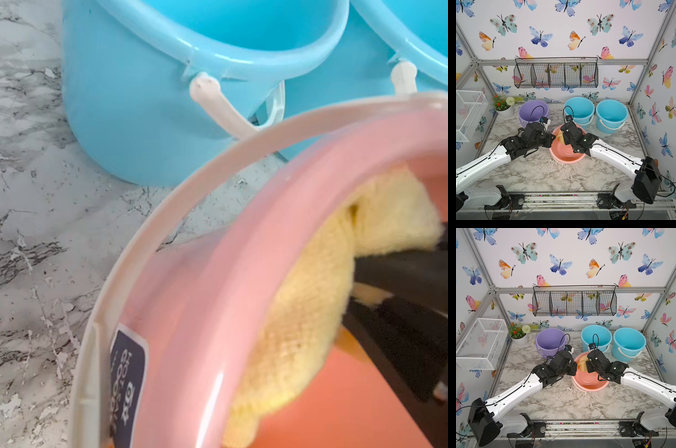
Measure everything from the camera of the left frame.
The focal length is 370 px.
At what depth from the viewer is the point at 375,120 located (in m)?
0.103

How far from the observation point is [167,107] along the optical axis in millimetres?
262

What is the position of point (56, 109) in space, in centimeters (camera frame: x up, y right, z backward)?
(10.6, -16.8, -35.9)

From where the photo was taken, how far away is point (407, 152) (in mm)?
104

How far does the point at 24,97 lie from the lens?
1.143ft

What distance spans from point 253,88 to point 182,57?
0.060 meters

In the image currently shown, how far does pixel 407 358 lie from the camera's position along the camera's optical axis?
0.451ft

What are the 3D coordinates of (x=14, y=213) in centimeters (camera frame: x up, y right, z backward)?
(0.9, -18.1, -29.8)

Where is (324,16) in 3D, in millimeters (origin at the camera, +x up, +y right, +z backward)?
(133, 65, -287)

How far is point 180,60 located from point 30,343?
0.218 metres

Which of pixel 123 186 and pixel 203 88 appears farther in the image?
pixel 123 186

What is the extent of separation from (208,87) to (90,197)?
0.561 feet

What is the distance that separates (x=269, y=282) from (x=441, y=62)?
30.8 centimetres

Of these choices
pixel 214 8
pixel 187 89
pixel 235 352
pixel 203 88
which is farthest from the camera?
pixel 214 8

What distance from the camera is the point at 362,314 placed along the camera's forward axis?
0.491ft

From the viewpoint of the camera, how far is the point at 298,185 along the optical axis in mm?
87

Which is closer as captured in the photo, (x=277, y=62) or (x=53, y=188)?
(x=277, y=62)

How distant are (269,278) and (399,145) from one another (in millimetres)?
51

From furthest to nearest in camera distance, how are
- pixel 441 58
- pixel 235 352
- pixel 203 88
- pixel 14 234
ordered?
pixel 441 58 > pixel 14 234 > pixel 203 88 > pixel 235 352

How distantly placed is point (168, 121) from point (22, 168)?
148 mm

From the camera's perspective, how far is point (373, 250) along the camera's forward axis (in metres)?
0.125
